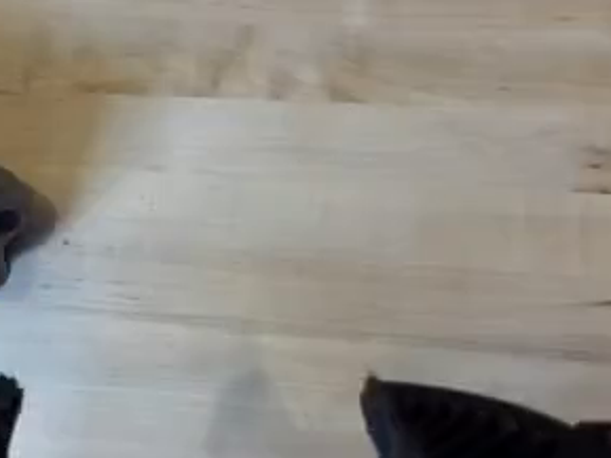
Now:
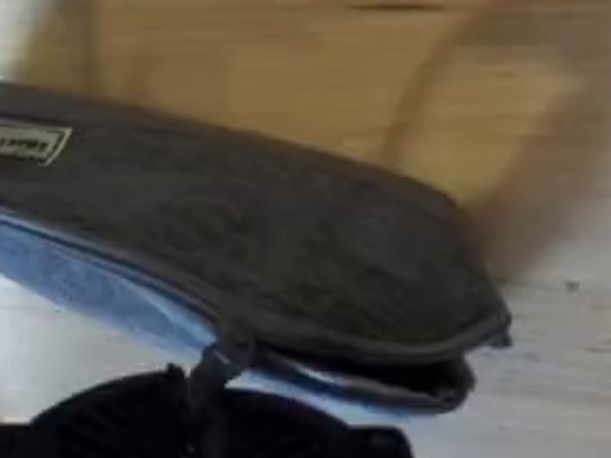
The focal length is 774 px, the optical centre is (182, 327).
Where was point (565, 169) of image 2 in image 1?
[62, 178]
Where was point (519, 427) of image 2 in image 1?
[40, 330]
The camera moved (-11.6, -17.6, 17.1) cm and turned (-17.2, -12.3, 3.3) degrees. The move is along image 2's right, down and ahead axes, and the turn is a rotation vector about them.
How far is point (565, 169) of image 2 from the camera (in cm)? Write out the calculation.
Same point in image 1: (62, 178)
Lens distortion: small
Corrected for the turn = (62, 178) rotated by (17.2, 12.3, -3.3) degrees = (210, -80)
Parallax in x = 210 - 565 = -355 px
Pixels from centre = 210 - 182 = 28 px
Depth = (focal length · move right - pixels from centre · move ahead) / parallax = (774 · (-11.6) - 28 · 17.1) / (-355) = (-8978.4 - 478.8) / (-355) = -9457.2 / (-355) = 26.6 cm
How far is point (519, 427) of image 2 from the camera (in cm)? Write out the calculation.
Same point in image 1: (40, 330)
Lens distortion: small
Corrected for the turn = (40, 330) rotated by (17.2, 12.3, -3.3) degrees = (200, 96)
Parallax in y = 96 - 427 = -331 px
Pixels from centre = 96 - 327 = -231 px
Depth = (focal length · move down - pixels from centre · move ahead) / parallax = (774 · (-17.6) - (-231) · 17.1) / (-331) = (-13622.4 - (-3950.1)) / (-331) = -9672.3 / (-331) = 29.2 cm
